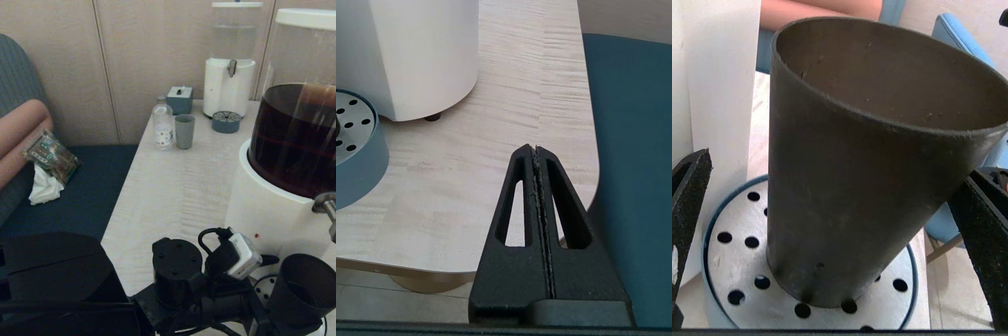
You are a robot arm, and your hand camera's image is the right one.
The cup at (862, 177) is at a depth of 3.2 inches.
The distance from the camera to point (757, 287) is 5.9 inches.
Between point (716, 134) and point (886, 139), the one lying at greater depth is point (716, 134).
The distance from the camera to point (721, 178) is 6.6 inches.
Point (871, 264) appears at a camera distance of 4.7 inches.
Between point (879, 224) and point (821, 276), the greater distance from the camera belongs to point (821, 276).
